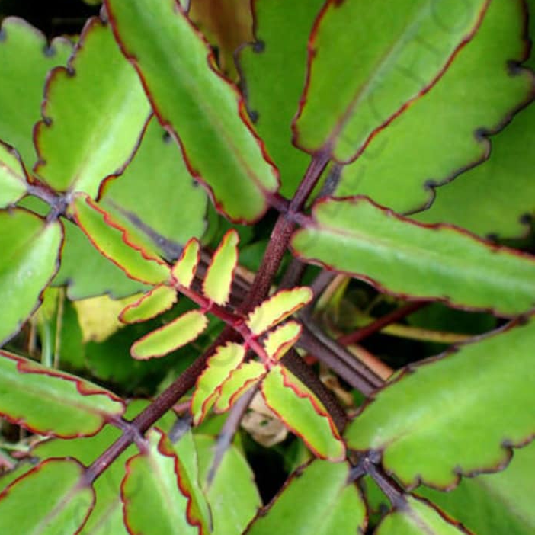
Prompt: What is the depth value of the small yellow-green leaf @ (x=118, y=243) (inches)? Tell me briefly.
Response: The estimated depth of the small yellow-green leaf @ (x=118, y=243) from the camera is 14.5 inches.

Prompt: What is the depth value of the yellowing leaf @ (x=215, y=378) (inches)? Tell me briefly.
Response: The estimated depth of the yellowing leaf @ (x=215, y=378) from the camera is 14.6 inches.

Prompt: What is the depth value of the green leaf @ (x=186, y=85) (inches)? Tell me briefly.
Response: The estimated depth of the green leaf @ (x=186, y=85) from the camera is 14.1 inches.

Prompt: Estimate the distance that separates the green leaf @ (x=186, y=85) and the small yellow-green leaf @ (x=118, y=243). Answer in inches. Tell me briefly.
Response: distance from the green leaf @ (x=186, y=85) to the small yellow-green leaf @ (x=118, y=243) is roughly 2.1 inches

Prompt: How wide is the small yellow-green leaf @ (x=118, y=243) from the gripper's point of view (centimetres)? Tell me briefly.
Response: From the image, the width of the small yellow-green leaf @ (x=118, y=243) is estimated at 1.1 centimetres.

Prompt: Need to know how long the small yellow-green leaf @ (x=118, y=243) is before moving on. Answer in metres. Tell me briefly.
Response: From one end to the other, the small yellow-green leaf @ (x=118, y=243) is roughly 0.038 metres.

